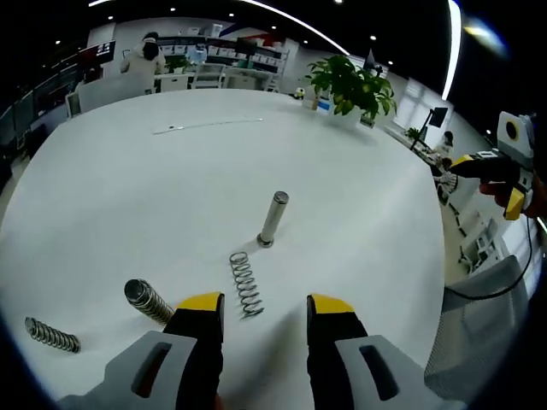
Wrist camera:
How far from the spot at (238, 127) is the spot at (114, 223)?
1. 20.7 in
2. 32.5 in
3. 13.1 in

3

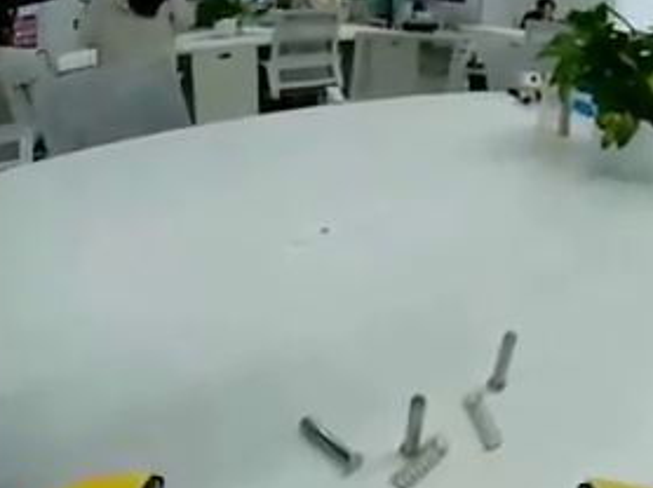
How far from the spot at (88, 111) is the spot at (579, 334)?
1. 21.4 in
2. 101.6 in
3. 46.6 in
4. 221.3 in

3

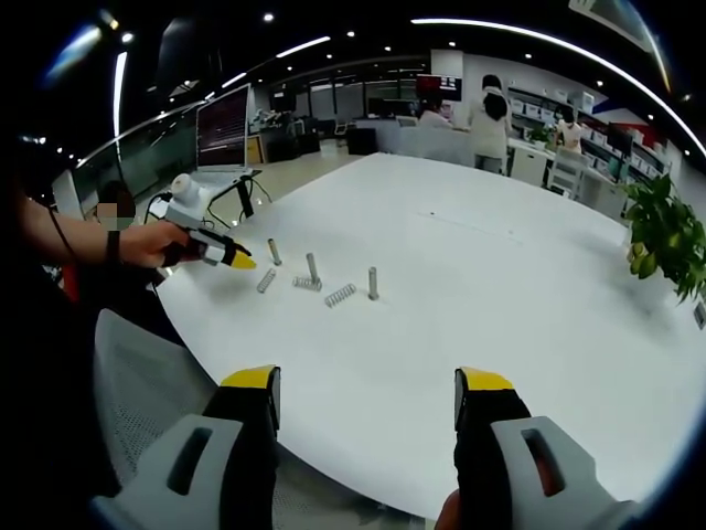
How far from the spot at (519, 269) is the spot at (305, 124)?
1. 145.9 in
2. 333.8 in
3. 220.7 in

3

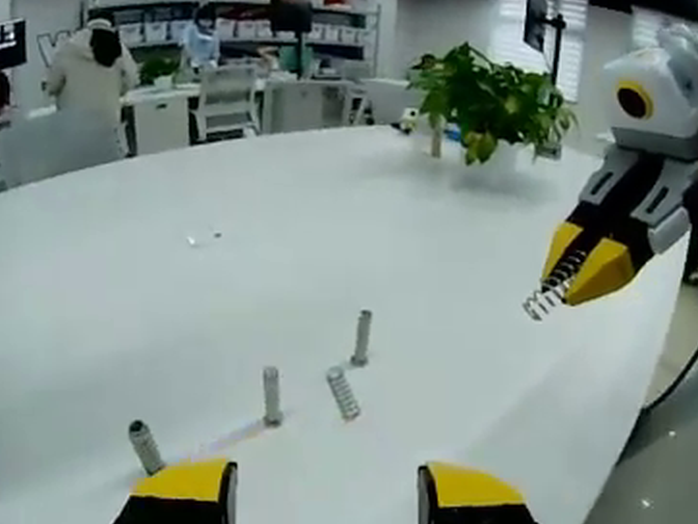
How far from the spot at (270, 501) is the spot at (660, 459)?
1. 7.7 in
2. 13.8 in

2

